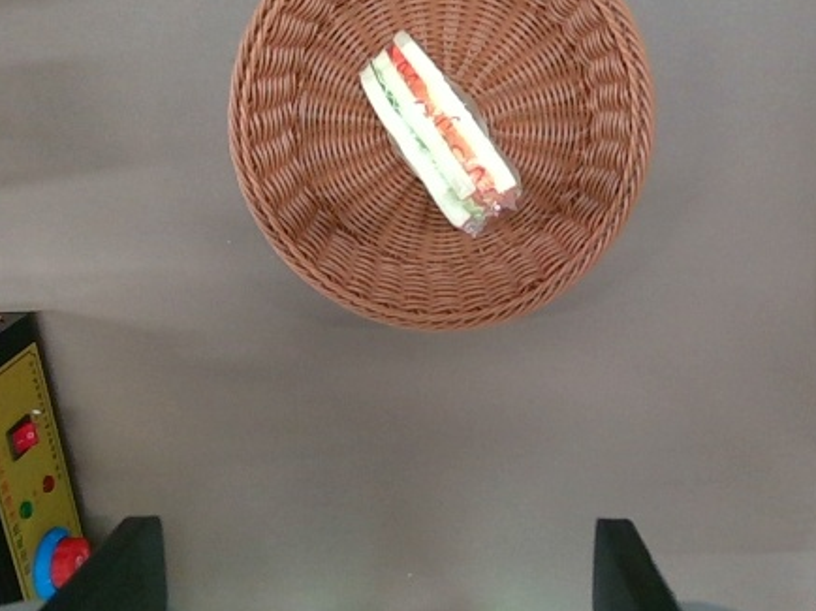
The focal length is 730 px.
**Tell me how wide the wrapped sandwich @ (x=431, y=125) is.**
50 millimetres

